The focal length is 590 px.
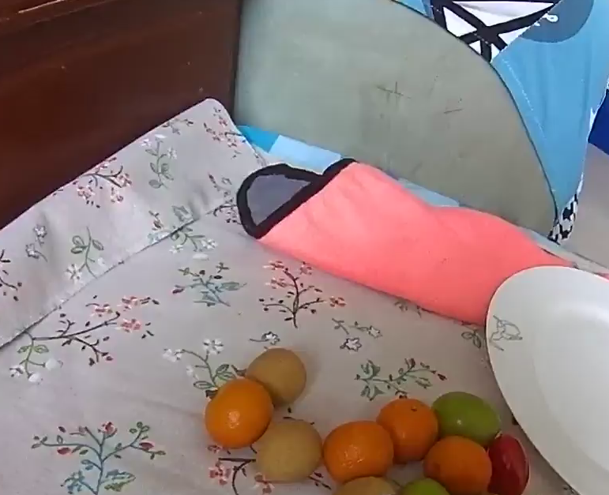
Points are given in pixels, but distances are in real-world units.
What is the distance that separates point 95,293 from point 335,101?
0.300m

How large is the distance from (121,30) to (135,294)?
0.582 ft

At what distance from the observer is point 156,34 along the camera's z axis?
39.9 centimetres

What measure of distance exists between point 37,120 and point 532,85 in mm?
365

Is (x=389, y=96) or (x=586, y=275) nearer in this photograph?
(x=586, y=275)

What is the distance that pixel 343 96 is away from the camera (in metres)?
0.525

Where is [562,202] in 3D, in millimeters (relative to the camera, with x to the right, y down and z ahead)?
(233, -48, 496)

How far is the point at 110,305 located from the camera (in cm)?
31.9

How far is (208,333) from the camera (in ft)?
1.020

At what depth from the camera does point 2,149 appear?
301mm

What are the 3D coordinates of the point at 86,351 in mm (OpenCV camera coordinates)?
(-112, 53, 287)

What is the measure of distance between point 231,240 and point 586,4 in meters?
0.335

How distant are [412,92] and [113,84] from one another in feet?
0.822

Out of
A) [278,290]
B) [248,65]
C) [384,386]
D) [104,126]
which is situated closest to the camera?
[384,386]

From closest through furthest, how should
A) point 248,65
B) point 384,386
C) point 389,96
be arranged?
point 384,386 < point 389,96 < point 248,65

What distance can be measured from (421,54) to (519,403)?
30.2 centimetres

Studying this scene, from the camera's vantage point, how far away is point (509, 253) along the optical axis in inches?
15.84

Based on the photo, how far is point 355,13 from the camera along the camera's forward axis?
0.482 m

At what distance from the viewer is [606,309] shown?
388mm

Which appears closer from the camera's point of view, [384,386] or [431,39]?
[384,386]

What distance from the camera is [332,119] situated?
54.0 centimetres

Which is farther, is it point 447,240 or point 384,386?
point 447,240

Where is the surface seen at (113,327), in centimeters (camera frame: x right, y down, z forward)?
(-10.2, 4.2, 30.4)
